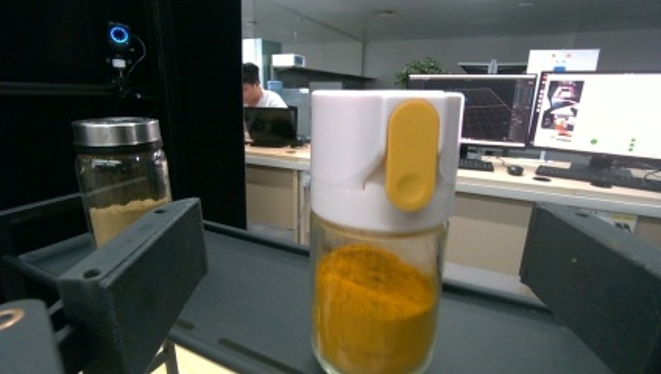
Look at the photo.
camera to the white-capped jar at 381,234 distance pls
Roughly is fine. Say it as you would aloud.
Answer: thirteen centimetres
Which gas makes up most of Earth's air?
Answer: Nitrogen
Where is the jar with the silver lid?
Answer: It is on the dark surface, to the left of the jar with the white lid.
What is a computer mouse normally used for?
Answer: Moving a cursor and clicking
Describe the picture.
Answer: Two glass jars of powder stand on a dark surface between black gripper fingers, with a person and computer monitors in an office behind them.
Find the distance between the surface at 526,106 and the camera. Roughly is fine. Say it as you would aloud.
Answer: one hundred sixty-one centimetres
